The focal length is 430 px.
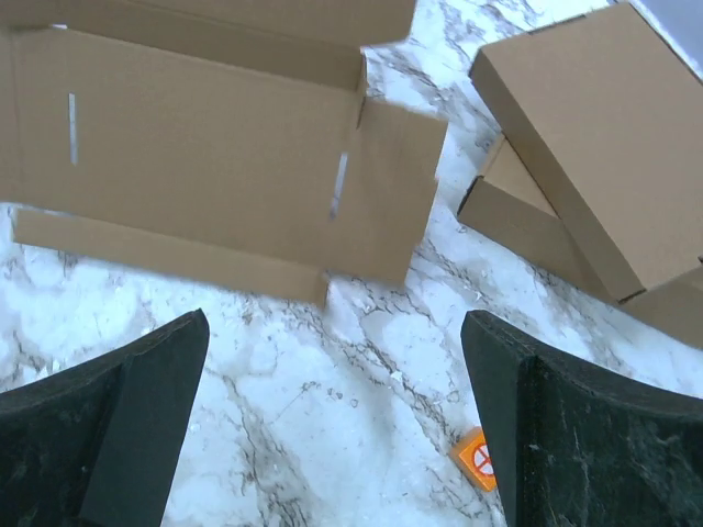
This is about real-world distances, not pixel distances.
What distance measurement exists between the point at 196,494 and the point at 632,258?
1.044ft

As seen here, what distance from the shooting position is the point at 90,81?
0.278 meters

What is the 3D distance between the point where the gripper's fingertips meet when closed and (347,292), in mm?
193

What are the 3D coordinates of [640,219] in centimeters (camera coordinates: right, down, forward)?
(17.8, -2.9, 26.5)

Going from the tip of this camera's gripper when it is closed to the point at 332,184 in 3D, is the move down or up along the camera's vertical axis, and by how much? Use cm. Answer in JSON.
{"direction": "up", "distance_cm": 7.3}

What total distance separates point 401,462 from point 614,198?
224 millimetres

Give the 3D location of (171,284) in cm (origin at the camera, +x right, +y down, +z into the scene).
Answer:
(-14.4, 1.5, 34.3)

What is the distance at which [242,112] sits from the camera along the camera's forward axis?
279mm

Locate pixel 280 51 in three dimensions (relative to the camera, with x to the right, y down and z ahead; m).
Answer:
(-0.044, -0.129, 0.258)

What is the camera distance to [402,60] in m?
0.429

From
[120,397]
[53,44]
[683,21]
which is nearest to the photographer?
[120,397]

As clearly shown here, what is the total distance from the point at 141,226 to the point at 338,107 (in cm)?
17.3

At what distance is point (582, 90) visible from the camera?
0.981 ft

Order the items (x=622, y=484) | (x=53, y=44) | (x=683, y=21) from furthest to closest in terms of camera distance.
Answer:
(x=683, y=21), (x=53, y=44), (x=622, y=484)

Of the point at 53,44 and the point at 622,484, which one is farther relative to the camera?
the point at 53,44

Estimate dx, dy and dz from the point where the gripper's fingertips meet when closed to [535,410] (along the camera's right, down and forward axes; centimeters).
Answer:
(4.7, 1.3, -5.5)

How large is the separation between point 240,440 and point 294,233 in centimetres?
15.2

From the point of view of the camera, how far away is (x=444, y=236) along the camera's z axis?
0.361m

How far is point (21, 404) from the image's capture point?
71mm

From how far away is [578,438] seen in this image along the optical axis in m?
0.076

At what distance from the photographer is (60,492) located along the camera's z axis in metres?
0.074

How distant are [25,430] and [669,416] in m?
0.093

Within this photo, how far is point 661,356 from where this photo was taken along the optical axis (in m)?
0.329

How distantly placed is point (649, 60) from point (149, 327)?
1.377ft

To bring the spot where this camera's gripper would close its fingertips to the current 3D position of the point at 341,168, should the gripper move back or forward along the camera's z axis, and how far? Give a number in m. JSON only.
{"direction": "forward", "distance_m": 0.139}

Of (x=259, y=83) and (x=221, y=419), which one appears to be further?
(x=221, y=419)
